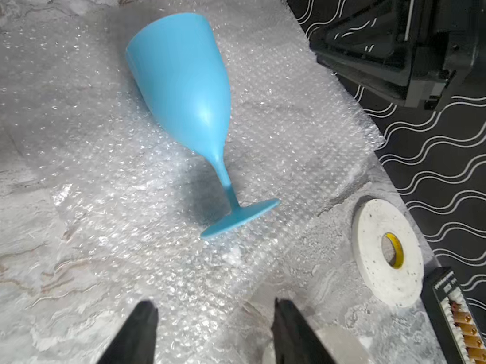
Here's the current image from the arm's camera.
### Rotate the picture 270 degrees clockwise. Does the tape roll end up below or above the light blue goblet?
Above.

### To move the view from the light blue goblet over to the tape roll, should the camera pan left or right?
Right.

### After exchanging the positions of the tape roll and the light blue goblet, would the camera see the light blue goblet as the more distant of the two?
Yes.

